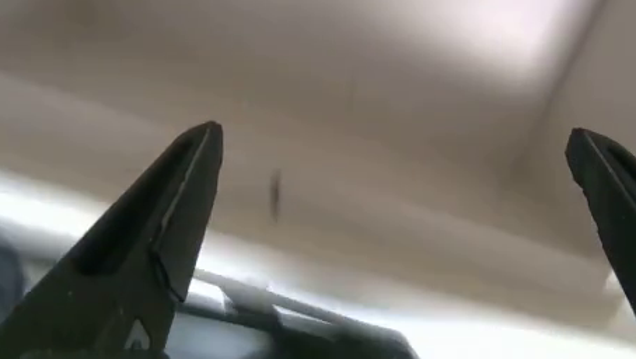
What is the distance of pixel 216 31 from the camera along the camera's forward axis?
31.5 cm

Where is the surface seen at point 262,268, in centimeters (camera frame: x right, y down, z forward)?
(-2.4, 3.9, 21.2)

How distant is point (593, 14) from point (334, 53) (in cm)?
18.2

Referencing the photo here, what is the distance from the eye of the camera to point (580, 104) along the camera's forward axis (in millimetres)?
281

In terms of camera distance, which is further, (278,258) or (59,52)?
(59,52)

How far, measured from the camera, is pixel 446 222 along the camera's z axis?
289 millimetres

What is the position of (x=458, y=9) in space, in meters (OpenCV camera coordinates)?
(0.100, -0.121, 0.311)

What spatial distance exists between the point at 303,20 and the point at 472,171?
0.567 ft

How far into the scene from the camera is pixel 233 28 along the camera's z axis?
315 mm

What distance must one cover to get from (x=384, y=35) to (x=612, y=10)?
15.1cm

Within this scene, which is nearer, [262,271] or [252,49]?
[262,271]

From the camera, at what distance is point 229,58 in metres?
0.323

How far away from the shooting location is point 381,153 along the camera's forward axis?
349 millimetres

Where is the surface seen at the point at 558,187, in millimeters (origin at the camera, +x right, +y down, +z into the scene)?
(155, 5, 283)

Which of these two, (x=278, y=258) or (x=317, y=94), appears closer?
(x=278, y=258)

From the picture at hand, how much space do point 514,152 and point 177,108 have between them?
0.816 feet

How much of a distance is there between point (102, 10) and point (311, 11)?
136 millimetres

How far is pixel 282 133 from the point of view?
33.7 cm

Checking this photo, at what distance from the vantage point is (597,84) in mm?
271

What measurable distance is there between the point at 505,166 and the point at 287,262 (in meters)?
0.214

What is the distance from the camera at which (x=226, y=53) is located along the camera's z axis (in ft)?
1.056
